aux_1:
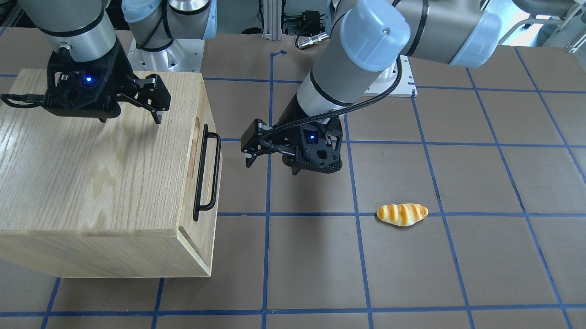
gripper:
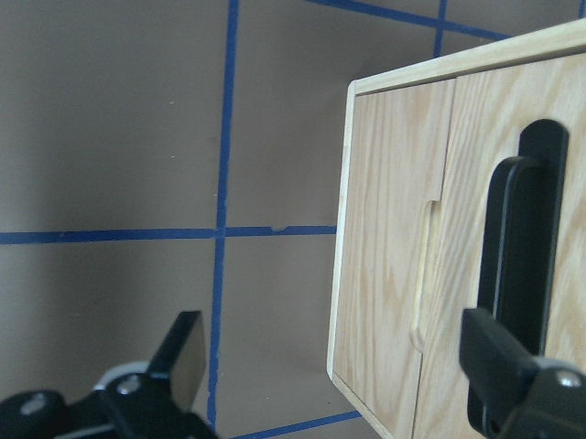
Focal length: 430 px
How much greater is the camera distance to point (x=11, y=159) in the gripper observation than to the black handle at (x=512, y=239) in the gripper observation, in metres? Roughly 0.114m.
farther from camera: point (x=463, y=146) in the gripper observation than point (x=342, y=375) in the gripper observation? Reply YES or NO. NO
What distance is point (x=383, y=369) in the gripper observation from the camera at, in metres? It's 0.393m away.
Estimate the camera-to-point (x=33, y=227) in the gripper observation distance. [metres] It's 0.364m away.
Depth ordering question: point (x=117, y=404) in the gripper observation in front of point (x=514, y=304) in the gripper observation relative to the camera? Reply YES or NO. YES
